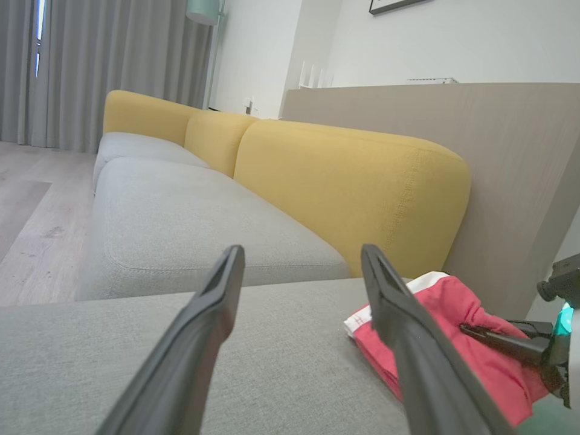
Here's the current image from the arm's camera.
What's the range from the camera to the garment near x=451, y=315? Approx. 0.320 m
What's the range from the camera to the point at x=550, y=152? Approx. 0.708 m
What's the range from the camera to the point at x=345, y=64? Approx. 1.807 m
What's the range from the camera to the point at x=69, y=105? Approx. 2.848 m
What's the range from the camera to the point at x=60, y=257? Approx. 1.072 m
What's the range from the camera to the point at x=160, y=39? Approx. 3.051 m
